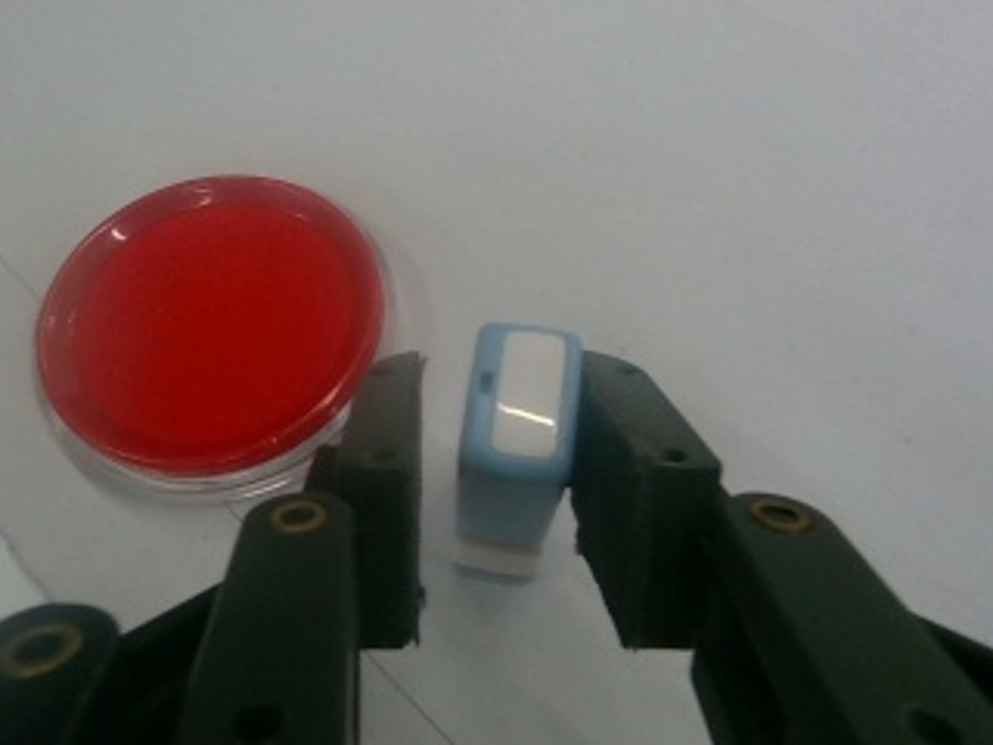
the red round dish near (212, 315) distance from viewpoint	150 mm
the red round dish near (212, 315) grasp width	75 mm
